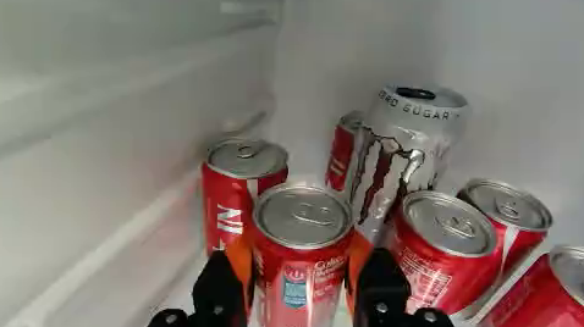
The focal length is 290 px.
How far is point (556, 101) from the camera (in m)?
0.242
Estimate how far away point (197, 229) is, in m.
0.234
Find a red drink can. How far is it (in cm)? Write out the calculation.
Pixel: (295, 217)
Opposite edges: (257, 267), (345, 267)
Apparent size = 345 - 257 = 88 px
Physical size ~ 4.5 cm
Depth = focal length * physical size / apparent size = 290 * 4.5 / 88 = 14.8 cm
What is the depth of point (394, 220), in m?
0.181
